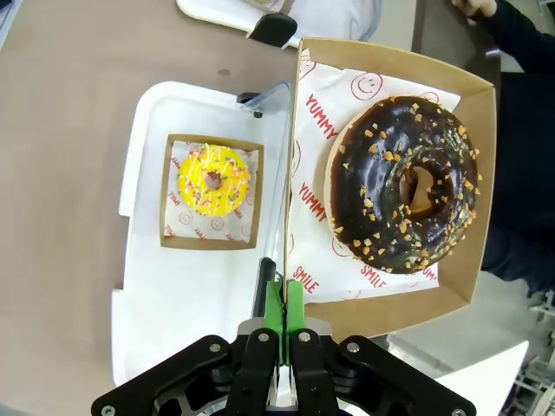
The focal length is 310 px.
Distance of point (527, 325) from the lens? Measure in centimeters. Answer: 296.8 cm
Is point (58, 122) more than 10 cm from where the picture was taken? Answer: yep
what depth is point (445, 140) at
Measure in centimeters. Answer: 13.9 cm
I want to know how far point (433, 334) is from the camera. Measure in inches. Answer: 79.0 in
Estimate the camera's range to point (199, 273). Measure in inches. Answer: 16.8 in
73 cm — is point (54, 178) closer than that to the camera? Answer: yep
